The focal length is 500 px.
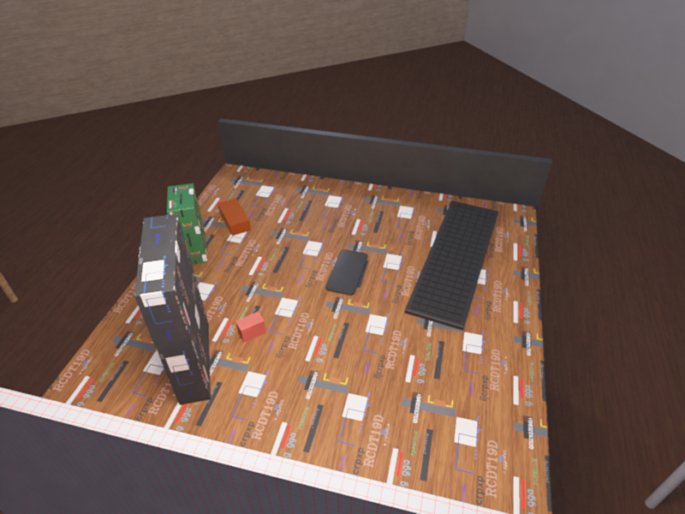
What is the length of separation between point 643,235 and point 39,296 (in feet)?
9.240

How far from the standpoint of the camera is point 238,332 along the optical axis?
3.478 ft

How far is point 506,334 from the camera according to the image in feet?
3.474

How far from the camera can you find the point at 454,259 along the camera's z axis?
1.206m

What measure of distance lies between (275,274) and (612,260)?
5.951 ft

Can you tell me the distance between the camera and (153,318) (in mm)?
773

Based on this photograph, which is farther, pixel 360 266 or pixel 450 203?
pixel 450 203

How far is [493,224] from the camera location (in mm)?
1307

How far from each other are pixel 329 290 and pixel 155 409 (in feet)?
1.429

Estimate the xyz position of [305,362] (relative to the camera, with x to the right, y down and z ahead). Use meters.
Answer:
(-0.075, 0.212, 1.007)

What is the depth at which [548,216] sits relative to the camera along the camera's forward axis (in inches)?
101.41

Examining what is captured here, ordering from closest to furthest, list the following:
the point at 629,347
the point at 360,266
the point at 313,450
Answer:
the point at 313,450 < the point at 360,266 < the point at 629,347

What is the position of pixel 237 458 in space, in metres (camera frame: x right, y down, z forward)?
(-0.108, 0.207, 0.515)

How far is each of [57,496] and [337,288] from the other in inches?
25.27

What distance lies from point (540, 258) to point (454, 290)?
4.561 feet

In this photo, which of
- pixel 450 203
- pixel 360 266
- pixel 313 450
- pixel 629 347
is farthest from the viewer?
pixel 629 347

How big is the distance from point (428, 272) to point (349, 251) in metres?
0.202

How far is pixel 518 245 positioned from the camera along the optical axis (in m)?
1.268

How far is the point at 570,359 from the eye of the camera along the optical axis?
192.3 cm

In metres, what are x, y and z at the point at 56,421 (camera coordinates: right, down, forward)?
(-0.313, 0.181, 0.549)

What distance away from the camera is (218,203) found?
1.344 metres

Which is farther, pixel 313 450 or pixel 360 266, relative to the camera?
pixel 360 266

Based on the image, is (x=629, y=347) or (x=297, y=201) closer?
(x=297, y=201)
